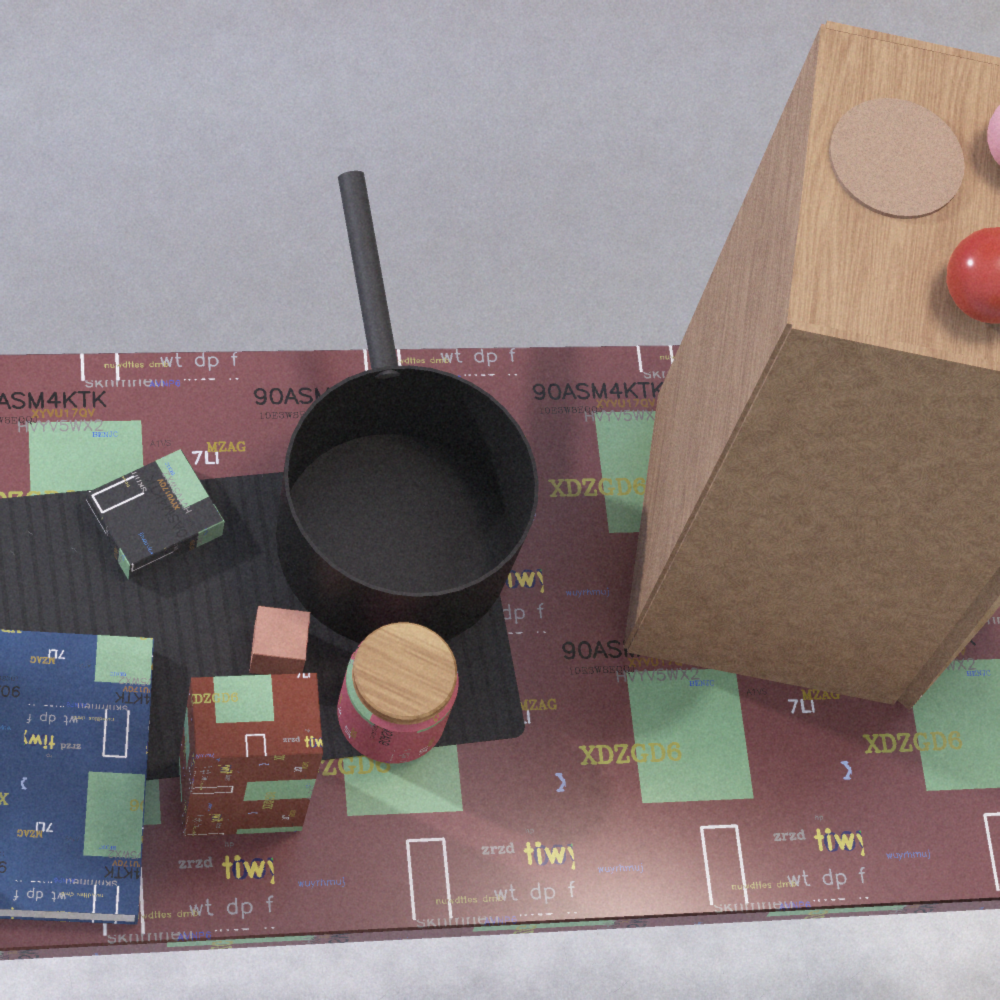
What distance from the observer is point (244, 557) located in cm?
228.2

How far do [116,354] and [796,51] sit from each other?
0.67 m

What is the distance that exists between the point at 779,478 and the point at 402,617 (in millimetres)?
361

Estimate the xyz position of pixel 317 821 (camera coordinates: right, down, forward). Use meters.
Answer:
(-0.142, 0.250, 2.198)

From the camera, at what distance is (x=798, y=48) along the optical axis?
251.7 centimetres

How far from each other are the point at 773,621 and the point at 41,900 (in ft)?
1.97

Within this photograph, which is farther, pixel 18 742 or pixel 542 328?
pixel 542 328

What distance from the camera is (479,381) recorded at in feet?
7.83

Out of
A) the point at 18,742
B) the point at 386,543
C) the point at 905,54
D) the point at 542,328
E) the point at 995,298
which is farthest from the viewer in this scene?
the point at 542,328

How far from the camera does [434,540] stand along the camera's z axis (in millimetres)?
2310

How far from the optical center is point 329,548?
2293 millimetres

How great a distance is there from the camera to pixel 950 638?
219.1 cm

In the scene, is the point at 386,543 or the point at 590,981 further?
the point at 590,981

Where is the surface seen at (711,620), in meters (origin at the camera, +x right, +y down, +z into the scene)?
(0.166, 0.095, 2.221)

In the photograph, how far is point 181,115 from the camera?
2.52 meters

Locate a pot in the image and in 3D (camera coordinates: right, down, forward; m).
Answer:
[401, 482], at (-0.081, -0.014, 2.328)

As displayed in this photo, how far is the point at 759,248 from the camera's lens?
6.538 feet

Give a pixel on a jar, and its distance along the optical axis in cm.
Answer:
[398, 693], 214.9 cm

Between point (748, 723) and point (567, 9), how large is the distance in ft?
2.08
